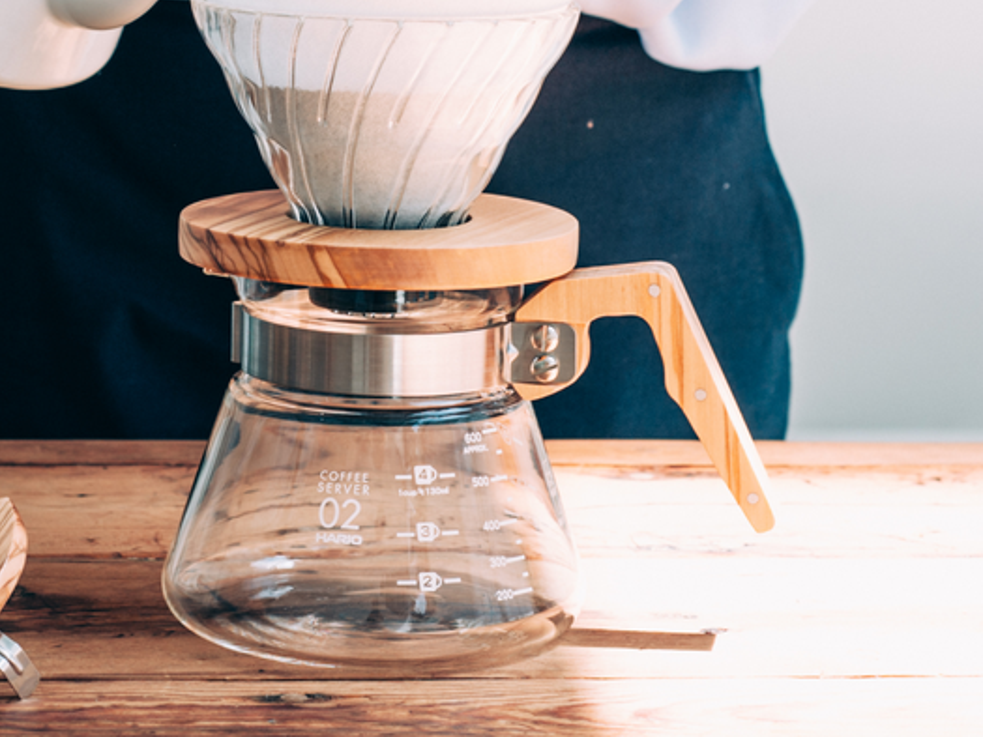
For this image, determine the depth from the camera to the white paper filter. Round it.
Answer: 56cm
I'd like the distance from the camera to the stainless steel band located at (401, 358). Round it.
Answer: 58cm
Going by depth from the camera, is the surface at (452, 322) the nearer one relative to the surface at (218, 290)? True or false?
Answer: true
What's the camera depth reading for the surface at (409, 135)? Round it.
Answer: 57cm
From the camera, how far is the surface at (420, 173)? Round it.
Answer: 58cm
